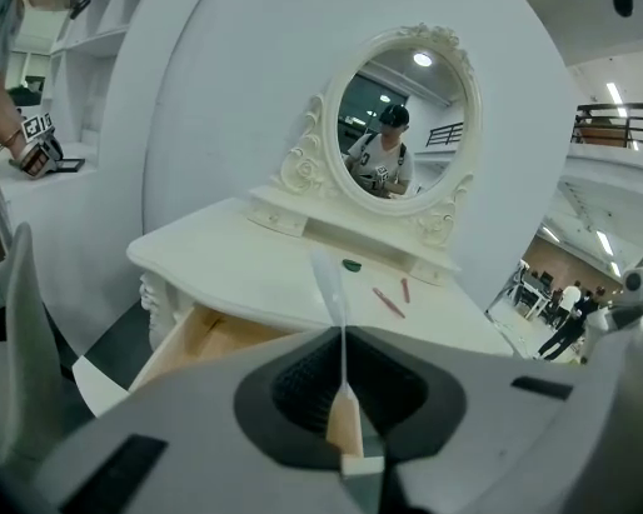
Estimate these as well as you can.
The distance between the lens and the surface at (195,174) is 642mm.
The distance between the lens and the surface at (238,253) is 402mm.
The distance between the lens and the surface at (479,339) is 396mm.
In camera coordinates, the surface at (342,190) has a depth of 596mm.
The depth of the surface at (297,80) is 465mm.
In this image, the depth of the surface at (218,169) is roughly 628mm.
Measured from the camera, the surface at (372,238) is 550mm away.
